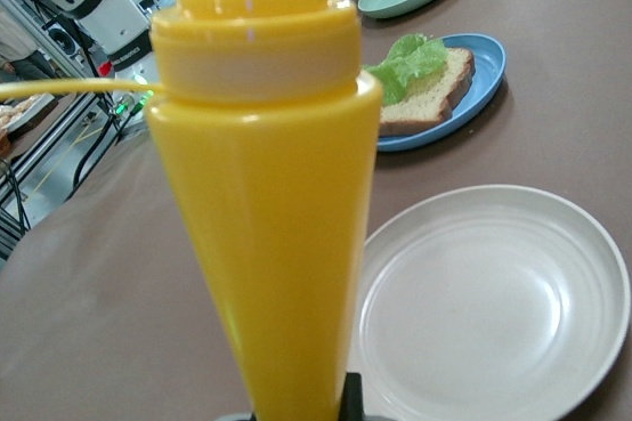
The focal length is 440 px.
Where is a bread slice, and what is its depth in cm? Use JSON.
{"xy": [432, 95], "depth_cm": 47.0}
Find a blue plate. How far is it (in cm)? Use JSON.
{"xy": [486, 48], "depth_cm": 49.1}
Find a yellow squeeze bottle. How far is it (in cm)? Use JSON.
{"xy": [264, 116], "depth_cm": 6.5}
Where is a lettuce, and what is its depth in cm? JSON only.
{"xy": [415, 55], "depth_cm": 50.4}
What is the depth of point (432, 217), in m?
0.361
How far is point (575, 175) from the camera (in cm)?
34.6
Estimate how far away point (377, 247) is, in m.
0.365
